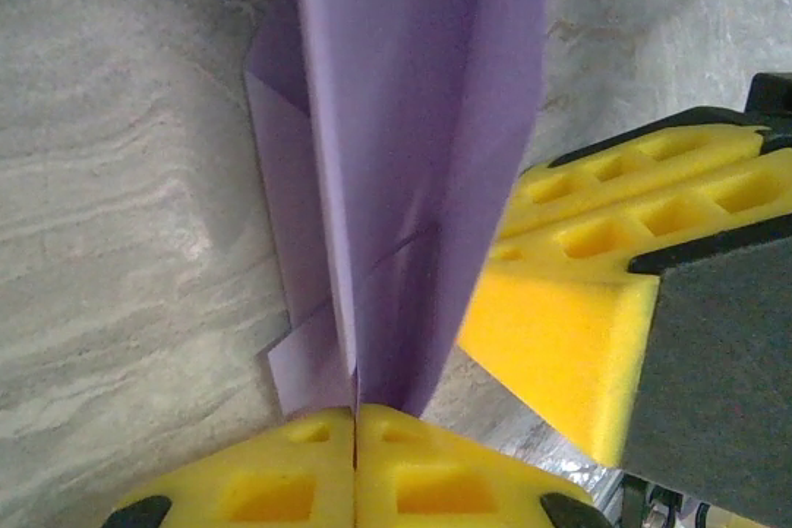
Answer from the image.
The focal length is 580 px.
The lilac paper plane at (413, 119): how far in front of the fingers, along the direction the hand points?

24 mm along the approach axis.

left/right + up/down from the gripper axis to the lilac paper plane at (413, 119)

Shift 10 mm to the right and 46 mm up.

